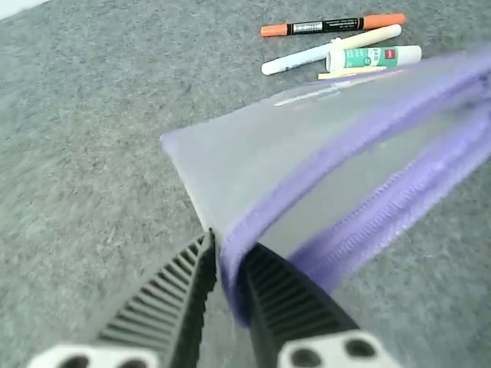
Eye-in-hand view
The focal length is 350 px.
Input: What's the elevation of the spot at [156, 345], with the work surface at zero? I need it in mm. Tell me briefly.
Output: It's 180 mm up.
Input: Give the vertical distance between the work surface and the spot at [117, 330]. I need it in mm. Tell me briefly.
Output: Its height is 177 mm.
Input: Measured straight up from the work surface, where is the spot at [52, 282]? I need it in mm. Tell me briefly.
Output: Its height is 0 mm.
